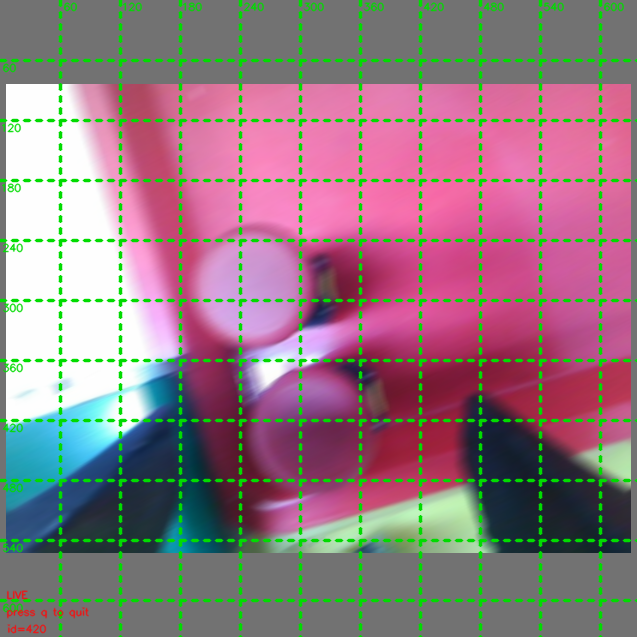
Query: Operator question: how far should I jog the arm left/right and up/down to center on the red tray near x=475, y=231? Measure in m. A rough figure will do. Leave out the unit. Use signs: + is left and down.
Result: (-0.07, -0.03)
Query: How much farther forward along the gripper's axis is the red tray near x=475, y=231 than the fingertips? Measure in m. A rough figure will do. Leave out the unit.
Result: 0.10
